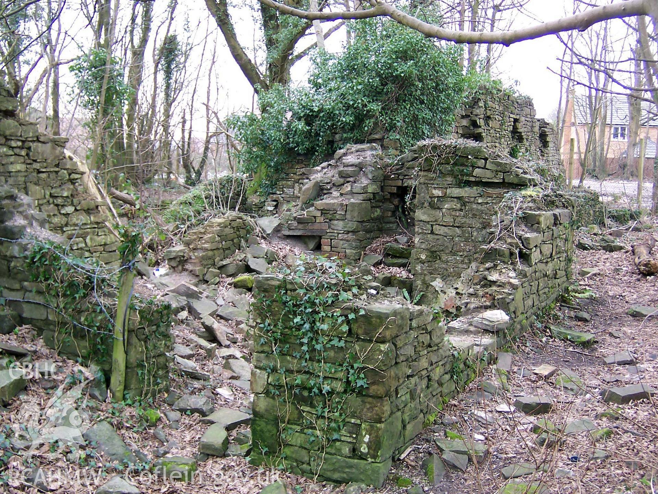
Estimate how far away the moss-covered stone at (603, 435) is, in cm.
405.1
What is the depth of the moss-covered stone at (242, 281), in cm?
898.4
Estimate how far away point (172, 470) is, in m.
4.32
